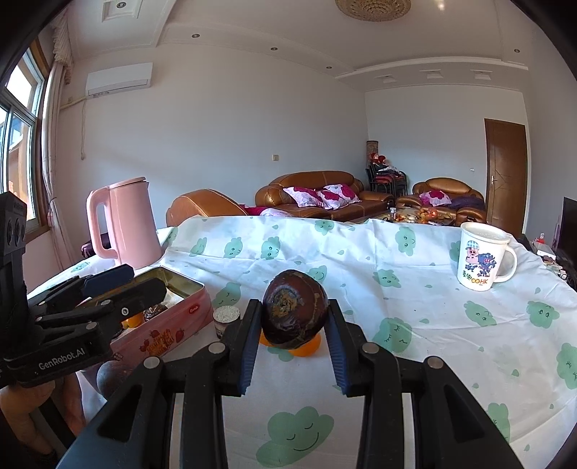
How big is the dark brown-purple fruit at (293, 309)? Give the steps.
Real span ≈ 4.0 cm
Edge pixels: (282, 348), (305, 274)
Apparent span = √((305 - 282)² + (348 - 274)²) = 77 px
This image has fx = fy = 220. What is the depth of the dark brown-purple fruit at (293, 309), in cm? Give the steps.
Distance = focal length · real span / apparent span = 220 · 4.0 / 77 = 11.4 cm
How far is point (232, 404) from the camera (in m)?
0.153
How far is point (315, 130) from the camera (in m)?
3.278
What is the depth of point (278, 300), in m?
0.110
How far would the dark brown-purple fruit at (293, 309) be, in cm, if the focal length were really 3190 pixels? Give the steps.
Distance = focal length · real span / apparent span = 3190 · 4.0 / 77 = 165.7 cm
